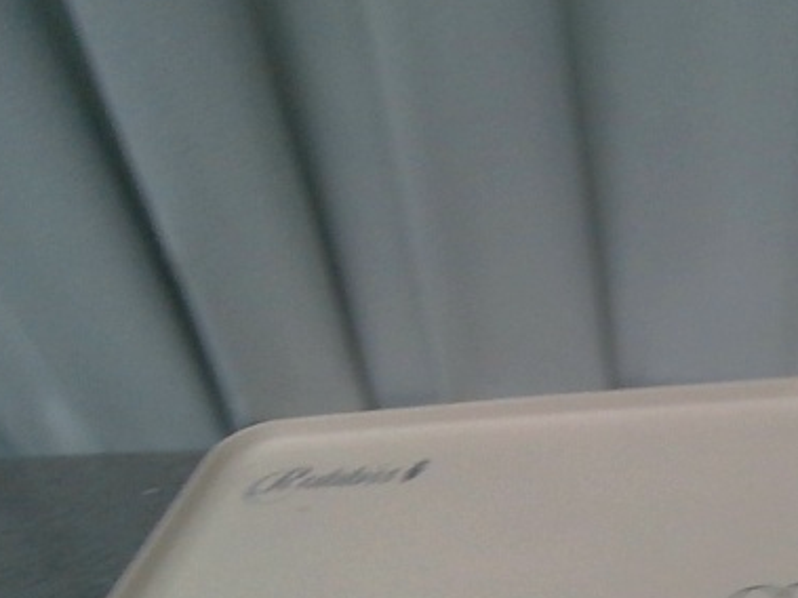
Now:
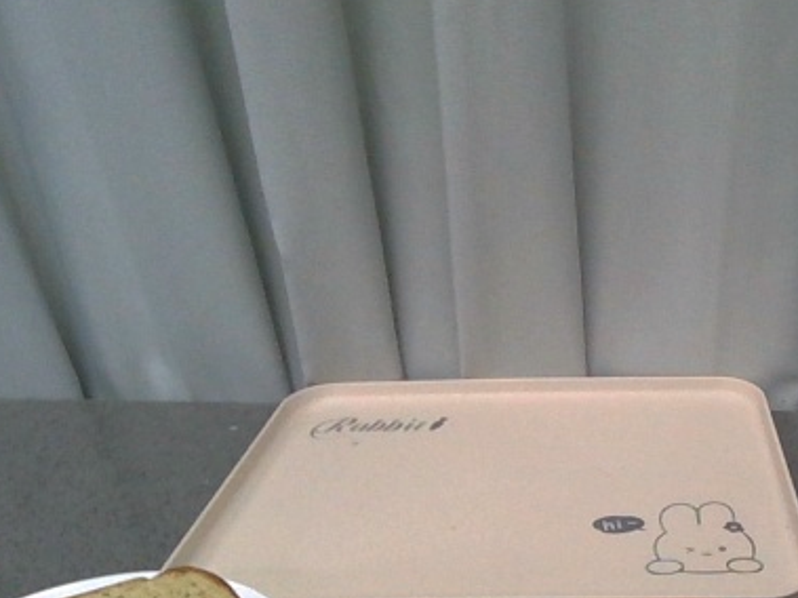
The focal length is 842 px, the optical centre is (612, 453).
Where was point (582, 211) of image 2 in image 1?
[590, 165]
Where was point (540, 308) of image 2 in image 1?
[541, 305]
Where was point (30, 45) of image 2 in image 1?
out of view
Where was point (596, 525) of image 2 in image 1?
out of view
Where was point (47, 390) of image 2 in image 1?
out of view
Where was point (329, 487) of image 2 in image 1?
[265, 581]
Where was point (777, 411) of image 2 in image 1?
out of view
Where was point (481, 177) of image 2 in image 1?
[441, 128]
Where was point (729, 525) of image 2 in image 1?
out of view
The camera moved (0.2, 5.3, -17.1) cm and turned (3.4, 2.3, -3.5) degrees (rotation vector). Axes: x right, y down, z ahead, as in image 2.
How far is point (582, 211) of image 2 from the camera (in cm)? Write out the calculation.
Same point in image 1: (590, 165)
Lens distortion: small
With the camera's turn undone = (590, 165) rotated by (-3.4, -2.3, 3.5) degrees = (573, 218)
Disparity in x = 573 - 582 = -9 px, too small to triangulate
Depth: about 60.0 cm
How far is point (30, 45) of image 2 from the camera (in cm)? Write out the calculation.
Same point in image 1: out of view, so can't triangulate
Depth: about 54.1 cm
